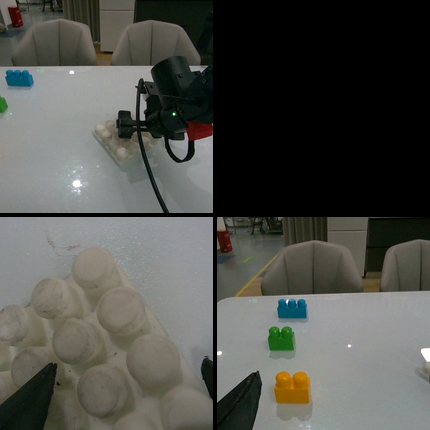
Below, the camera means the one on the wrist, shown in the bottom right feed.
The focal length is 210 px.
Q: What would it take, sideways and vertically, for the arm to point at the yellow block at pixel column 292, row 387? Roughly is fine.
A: 61 millimetres to the left and 225 millimetres down.
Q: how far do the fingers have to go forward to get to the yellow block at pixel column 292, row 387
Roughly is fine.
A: Something like 201 millimetres.
